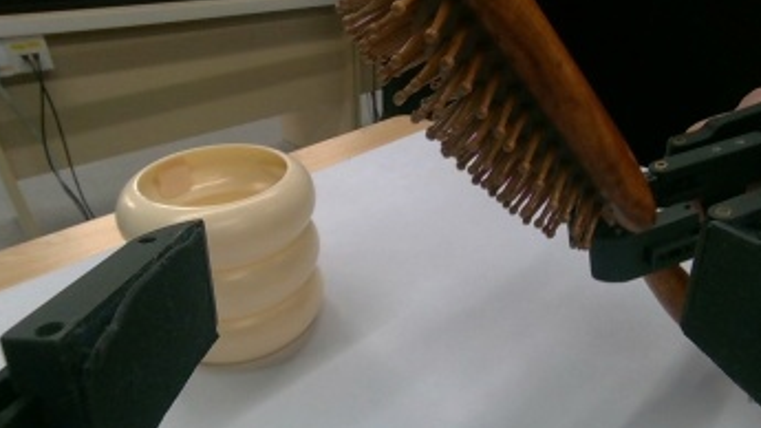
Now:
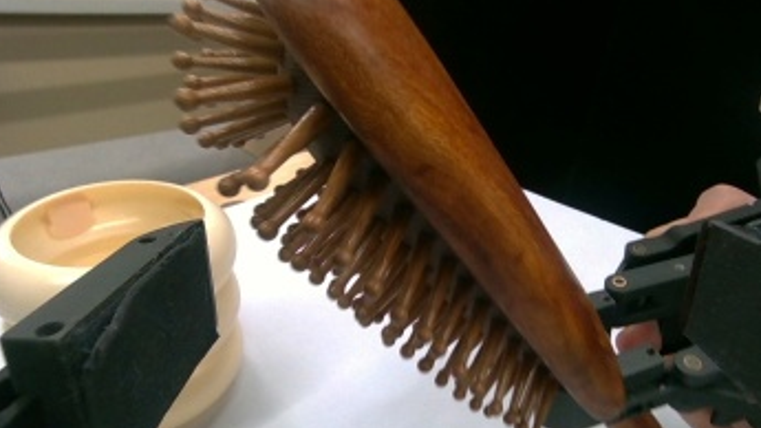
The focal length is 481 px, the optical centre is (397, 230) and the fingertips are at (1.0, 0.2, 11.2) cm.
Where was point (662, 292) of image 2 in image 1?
[701, 170]
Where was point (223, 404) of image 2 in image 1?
[310, 335]
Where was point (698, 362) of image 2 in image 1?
[728, 210]
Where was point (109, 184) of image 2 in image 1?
[205, 148]
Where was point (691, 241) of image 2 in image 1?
[727, 129]
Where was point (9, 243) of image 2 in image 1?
[138, 194]
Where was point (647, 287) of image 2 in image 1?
[687, 166]
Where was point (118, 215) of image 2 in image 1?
[211, 176]
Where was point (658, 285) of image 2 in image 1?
[697, 163]
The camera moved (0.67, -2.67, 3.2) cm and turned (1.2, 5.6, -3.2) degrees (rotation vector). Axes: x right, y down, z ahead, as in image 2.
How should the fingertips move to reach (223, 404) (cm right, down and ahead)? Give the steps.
Match in image 1: (310, 335)
Lens distortion: small
Without the rotation = (310, 335) rotated by (-1.2, -5.6, 3.2) degrees = (254, 342)
Shift in y = 342 - 404 = -62 px
Pixels from centre = 342 - 230 = 112 px
Depth = (focal length * move down - pixels from centre * move ahead) / shift = (481 * (-2.67) - 112 * 3.2) / (-62) = (-1284.27 - 358.4) / (-62) = -1642.67 / (-62) = 26.5 cm
Right of the camera = (x - centre x) * depth / focal length = (223 - 397) * 26.5 / 481 = -9.6 cm
Down from the camera = (y - centre y) * depth / focal length = (404 - 230) * 26.5 / 481 = 9.6 cm
From the fingertips = (right, down, depth) - fingertips = (-9.6, 9.6, 26.5) - (1.0, 0.2, 11.2) = (-10.6, 9.4, 15.3) cm
Would the fingertips close on that exact spot? no
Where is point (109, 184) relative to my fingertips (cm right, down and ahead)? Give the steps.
Match in image 1: (205, 148)
Lens distortion: small
Without the rotation = (205, 148) rotated by (-1.2, -5.6, 3.2) degrees = (154, 143)
Shift in x = 154 - 109 = 45 px
Pixels from centre = 154 - 397 = -243 px
Depth = (focal length * move right - pixels from centre * move ahead) / shift = (481 * 0.67 - (-243) * 3.2) / 45 = (322.27 - (-777.6)) / 45 = 1099.87 / 45 = 24.4 cm
Right of the camera ≈ -14.8 cm
Down from the camera ≈ -2.3 cm
From the fingertips = (right, down, depth) - fingertips = (-14.8, -2.3, 24.4) - (1.0, 0.2, 11.2) = (-15.8, -2.5, 13.2) cm
Would the fingertips close on that exact spot? no
